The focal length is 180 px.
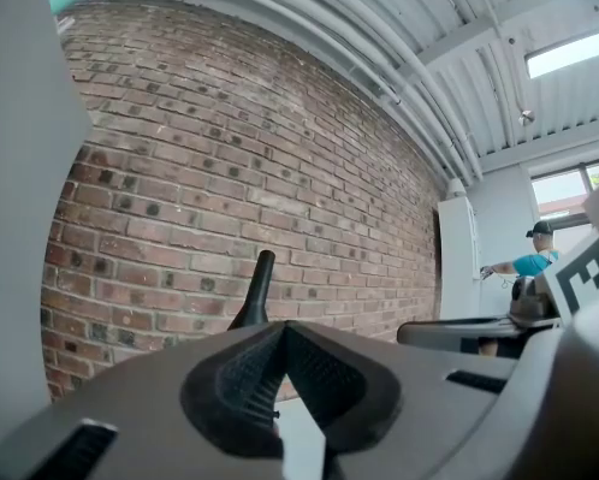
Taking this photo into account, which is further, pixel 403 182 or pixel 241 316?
pixel 403 182

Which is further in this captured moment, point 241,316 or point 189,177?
point 189,177

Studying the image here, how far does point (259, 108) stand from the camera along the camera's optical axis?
58.8cm

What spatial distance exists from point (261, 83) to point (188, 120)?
381 mm

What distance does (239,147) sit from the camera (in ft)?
1.753

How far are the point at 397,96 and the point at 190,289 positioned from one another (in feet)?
5.547

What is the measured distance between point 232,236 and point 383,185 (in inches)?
34.84

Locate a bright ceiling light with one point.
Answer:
[577, 49]

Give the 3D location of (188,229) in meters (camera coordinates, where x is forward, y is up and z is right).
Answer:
(0.433, 0.028, -0.296)

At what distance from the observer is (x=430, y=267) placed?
1.294 m

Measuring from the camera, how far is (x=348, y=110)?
3.007ft

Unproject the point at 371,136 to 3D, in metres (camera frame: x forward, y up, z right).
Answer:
(1.002, 0.633, 0.450)

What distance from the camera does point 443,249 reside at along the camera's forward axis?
4.343 feet

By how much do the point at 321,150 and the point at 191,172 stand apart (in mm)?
535

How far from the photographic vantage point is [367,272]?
82.0 centimetres

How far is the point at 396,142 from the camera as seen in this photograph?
1219mm

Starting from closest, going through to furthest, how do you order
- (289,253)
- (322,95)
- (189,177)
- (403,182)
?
(189,177) < (289,253) < (322,95) < (403,182)

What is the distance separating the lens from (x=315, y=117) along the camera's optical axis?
0.750 meters
